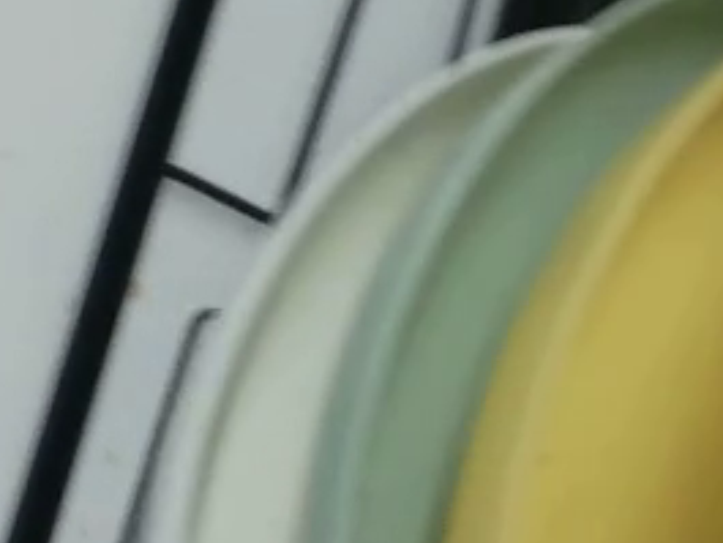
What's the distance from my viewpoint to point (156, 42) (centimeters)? 43.0 cm
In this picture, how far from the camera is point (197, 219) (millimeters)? 445 mm
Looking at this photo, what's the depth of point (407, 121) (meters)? 0.259 m
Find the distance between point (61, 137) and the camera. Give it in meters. 0.410 m
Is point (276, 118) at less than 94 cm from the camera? Yes
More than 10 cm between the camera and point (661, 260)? Yes
